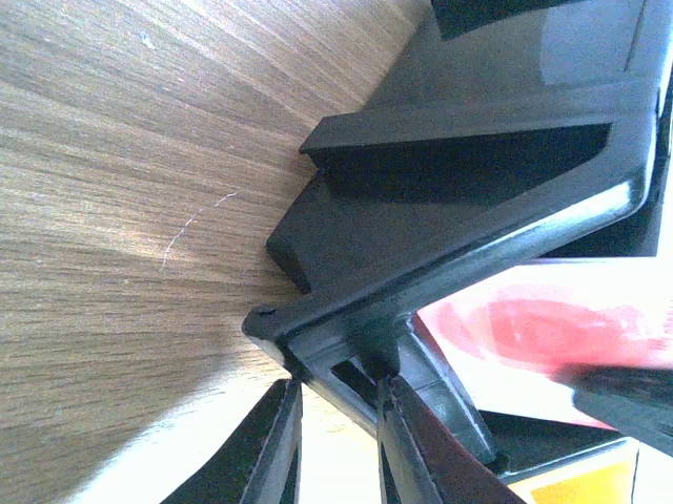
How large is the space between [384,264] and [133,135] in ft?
0.178

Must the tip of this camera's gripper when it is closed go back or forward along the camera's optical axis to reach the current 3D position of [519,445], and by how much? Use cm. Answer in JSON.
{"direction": "forward", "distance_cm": 4.2}

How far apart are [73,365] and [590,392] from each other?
10.7 cm

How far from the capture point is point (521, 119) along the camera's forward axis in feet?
0.245

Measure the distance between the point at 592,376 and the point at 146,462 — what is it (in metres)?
0.100

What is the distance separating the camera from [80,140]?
0.238ft

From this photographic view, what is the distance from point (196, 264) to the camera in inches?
3.65

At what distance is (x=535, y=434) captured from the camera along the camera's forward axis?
139 millimetres

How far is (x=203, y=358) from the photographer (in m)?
0.097

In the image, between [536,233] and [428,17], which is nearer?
[536,233]

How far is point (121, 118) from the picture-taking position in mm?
77

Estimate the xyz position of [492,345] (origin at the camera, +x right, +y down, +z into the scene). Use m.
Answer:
(0.038, 0.021, 0.098)

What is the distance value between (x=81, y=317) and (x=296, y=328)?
4.0 cm

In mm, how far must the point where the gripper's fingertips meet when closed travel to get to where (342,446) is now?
58

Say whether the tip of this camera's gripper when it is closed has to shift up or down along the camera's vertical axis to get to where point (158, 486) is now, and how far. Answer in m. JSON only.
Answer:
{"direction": "down", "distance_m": 0.017}

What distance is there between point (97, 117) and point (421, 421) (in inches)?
3.10

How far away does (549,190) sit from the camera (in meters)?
0.062

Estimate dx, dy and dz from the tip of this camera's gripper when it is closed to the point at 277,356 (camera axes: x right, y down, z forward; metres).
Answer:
(-0.012, -0.014, -0.013)

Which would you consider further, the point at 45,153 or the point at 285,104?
the point at 285,104

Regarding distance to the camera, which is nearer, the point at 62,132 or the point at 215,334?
the point at 62,132

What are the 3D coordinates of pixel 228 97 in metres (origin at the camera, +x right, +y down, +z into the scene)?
(-0.025, -0.037, 0.095)

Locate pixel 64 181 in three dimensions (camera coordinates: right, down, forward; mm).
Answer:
(-47, -13, 71)

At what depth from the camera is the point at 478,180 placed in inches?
3.07

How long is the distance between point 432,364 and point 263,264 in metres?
0.049

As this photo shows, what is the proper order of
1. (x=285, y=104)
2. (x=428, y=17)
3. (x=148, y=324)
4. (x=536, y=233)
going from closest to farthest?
(x=536, y=233) < (x=148, y=324) < (x=285, y=104) < (x=428, y=17)

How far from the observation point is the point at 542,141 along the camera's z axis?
0.072m

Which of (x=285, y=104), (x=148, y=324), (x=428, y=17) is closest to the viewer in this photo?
(x=148, y=324)
